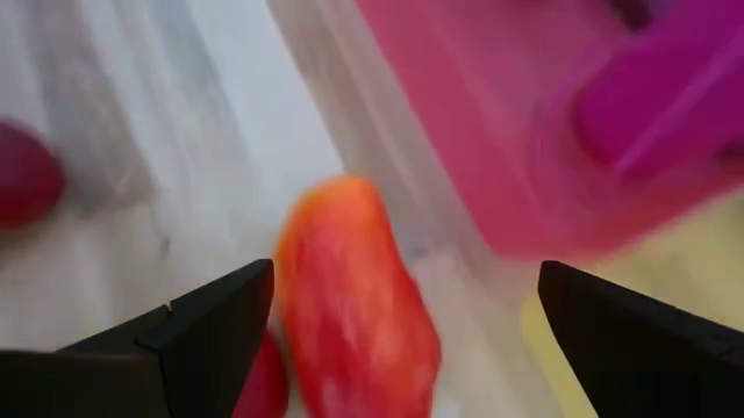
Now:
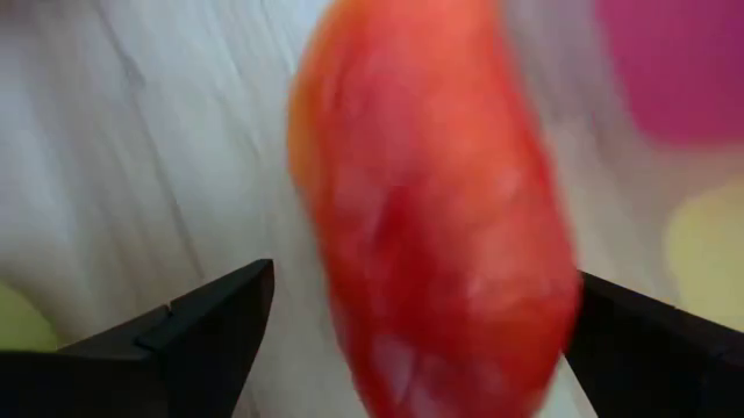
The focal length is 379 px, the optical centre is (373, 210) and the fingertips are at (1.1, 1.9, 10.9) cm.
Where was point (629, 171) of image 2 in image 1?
[492, 276]
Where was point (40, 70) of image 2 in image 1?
[104, 240]
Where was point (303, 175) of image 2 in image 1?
[280, 302]
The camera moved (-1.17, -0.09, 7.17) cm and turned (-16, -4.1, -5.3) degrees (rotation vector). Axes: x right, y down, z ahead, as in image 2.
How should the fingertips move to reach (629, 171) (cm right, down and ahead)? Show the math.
In image 1: (492, 276)
Lens distortion: small
Without the rotation = (492, 276) rotated by (16, 4.1, 5.3) degrees = (519, 182)
Shift in x = 519 - 629 = -110 px
Pixels from centre = 519 - 373 = 146 px
Depth = (focal length * move right - pixels from centre * move ahead) / shift = (379 * (-1.17) - 146 * 7.17) / (-110) = (-443.43 - 1046.82) / (-110) = -1490.25 / (-110) = 13.5 cm
Right of the camera = (x - centre x) * depth / focal length = (629 - 373) * 13.5 / 379 = 9.1 cm
Down from the camera = (y - centre y) * depth / focal length = (171 - 210) * 13.5 / 379 = -1.4 cm
From the fingertips = (right, down, depth) - fingertips = (9.1, -1.4, 13.5) - (1.1, 1.9, 10.9) = (8.0, -3.3, 2.6) cm
Between the fingers? no
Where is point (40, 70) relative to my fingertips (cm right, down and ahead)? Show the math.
In image 1: (104, 240)
Lens distortion: small
Without the rotation = (104, 240) rotated by (16, 4.1, 5.3) degrees = (140, 111)
Shift in x = 140 - 40 = 100 px
Pixels from centre = 140 - 373 = -233 px
Depth = (focal length * move right - pixels from centre * move ahead) / shift = (379 * (-1.17) - (-233) * 7.17) / 100 = (-443.43 - (-1670.61)) / 100 = 1227.18 / 100 = 12.3 cm
Right of the camera: about -11.0 cm
Down from the camera: about -4.6 cm
From the fingertips = (right, down, depth) - fingertips = (-11.0, -4.6, 12.3) - (1.1, 1.9, 10.9) = (-12.1, -6.5, 1.4) cm
Between the fingers? no
